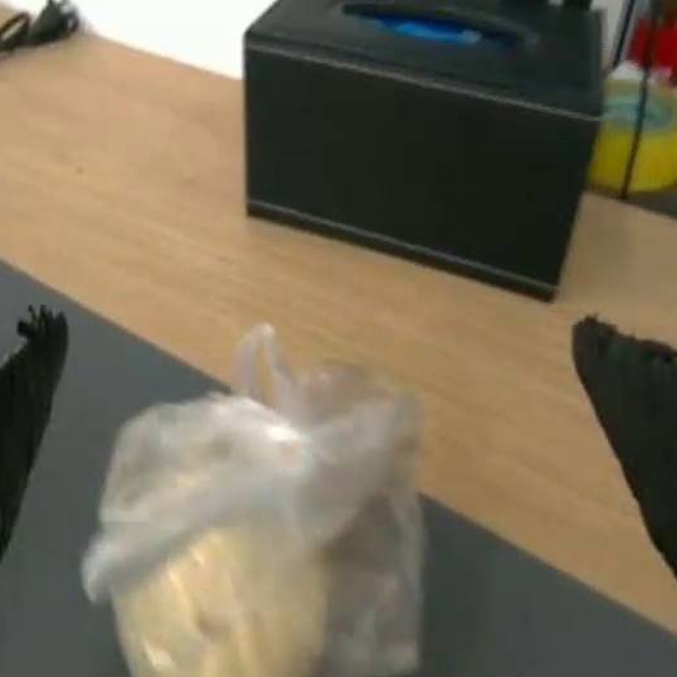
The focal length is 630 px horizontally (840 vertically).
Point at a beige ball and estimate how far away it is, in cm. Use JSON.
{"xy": [222, 633], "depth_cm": 19.5}
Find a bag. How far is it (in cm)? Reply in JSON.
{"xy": [256, 553], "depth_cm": 19.4}
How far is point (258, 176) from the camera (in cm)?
40.9
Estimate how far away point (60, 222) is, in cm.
42.3
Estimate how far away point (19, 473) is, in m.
0.104
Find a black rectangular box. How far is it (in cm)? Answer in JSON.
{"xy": [422, 116], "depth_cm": 35.2}
